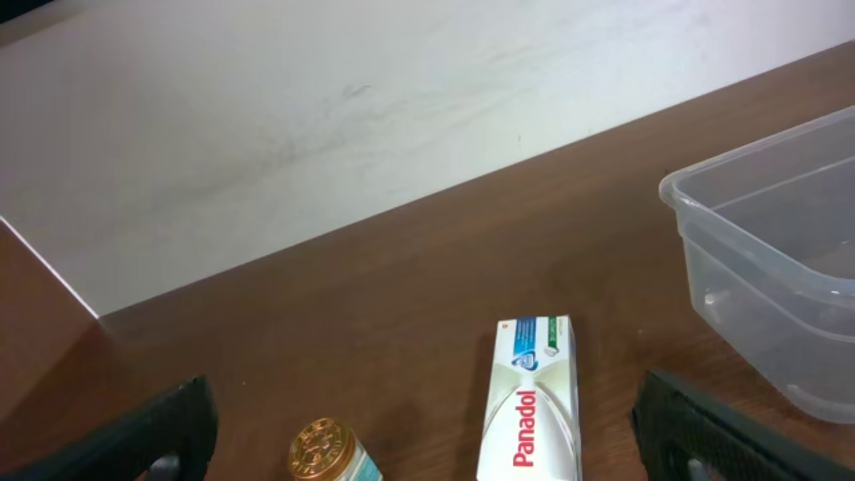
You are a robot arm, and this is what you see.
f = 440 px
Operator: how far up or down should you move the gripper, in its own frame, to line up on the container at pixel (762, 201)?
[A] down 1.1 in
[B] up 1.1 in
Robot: [A]
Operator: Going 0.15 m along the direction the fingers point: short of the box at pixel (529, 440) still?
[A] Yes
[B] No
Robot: [B]
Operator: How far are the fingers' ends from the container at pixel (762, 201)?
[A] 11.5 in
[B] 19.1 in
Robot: [A]
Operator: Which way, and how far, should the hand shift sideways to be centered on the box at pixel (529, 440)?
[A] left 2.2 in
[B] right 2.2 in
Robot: [B]
